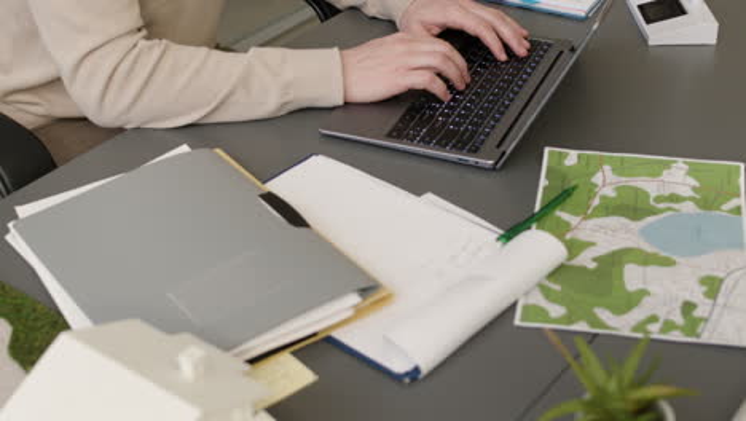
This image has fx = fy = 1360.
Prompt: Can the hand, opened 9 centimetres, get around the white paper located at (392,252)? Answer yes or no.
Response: no

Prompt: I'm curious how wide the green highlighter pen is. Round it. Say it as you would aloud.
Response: one centimetre

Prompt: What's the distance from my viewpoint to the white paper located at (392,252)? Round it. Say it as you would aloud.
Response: one hundred fifty centimetres

